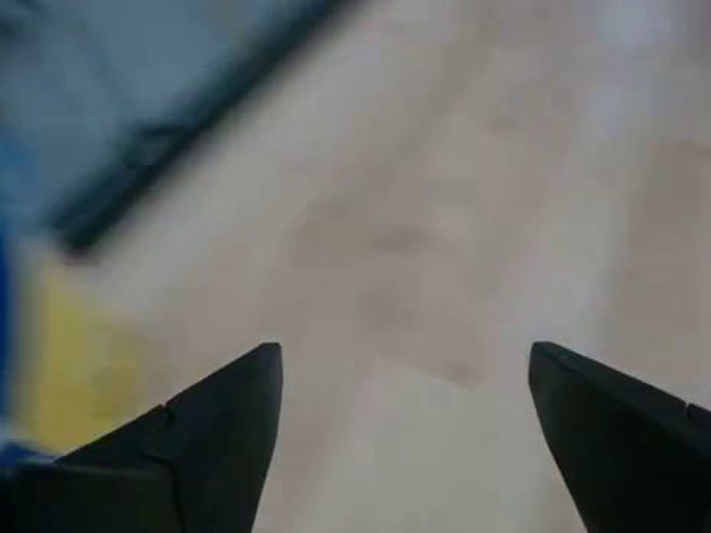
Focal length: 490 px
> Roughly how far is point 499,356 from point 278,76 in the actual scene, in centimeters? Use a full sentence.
The estimated distance from point 278,76 to point 499,356 is 31.2cm.
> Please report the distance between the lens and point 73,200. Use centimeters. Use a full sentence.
In camera coordinates, point 73,200 has a depth of 34.0cm.
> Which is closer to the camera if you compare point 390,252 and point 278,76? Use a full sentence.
Of point 390,252 and point 278,76, the one in front from the camera's view is point 390,252.
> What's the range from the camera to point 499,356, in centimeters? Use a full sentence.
The picture puts point 499,356 at a depth of 25.5cm.
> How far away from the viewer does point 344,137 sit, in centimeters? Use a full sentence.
The range from the camera to point 344,137 is 37.6cm.
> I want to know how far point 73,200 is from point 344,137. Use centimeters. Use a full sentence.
A string stretched from point 73,200 to point 344,137 would measure 19.8cm.
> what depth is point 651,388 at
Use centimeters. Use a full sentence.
The range from the camera to point 651,388 is 7.9cm.
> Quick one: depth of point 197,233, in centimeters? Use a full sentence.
Point 197,233 appears at a camera distance of 32.1cm.
